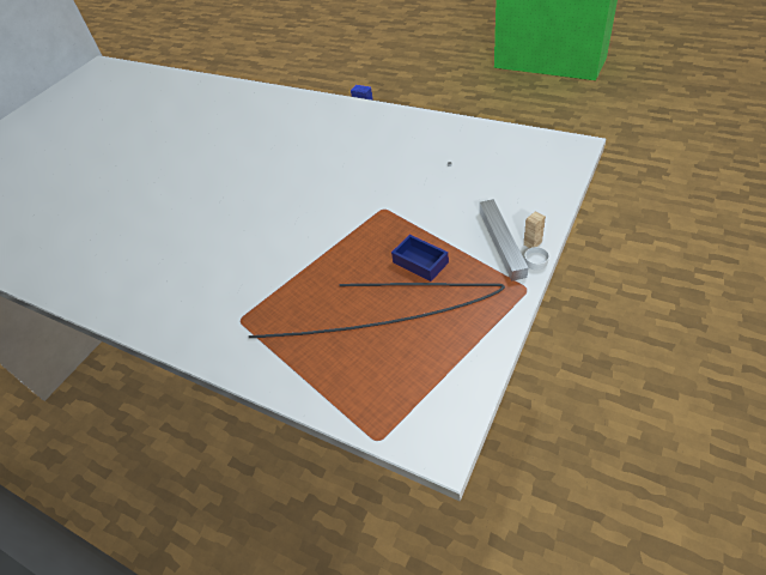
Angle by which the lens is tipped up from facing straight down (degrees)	42°
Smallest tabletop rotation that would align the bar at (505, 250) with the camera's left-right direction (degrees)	79°
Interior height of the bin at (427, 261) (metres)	0.022 m
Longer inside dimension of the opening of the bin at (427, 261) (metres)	0.073 m
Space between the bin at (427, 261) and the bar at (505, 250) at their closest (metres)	0.087 m
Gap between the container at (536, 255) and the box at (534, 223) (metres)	0.008 m
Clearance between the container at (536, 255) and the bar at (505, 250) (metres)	0.007 m
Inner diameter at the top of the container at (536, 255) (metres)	0.037 m
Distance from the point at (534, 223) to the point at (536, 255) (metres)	0.061 m
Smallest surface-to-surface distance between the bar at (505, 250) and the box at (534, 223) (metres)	0.020 m
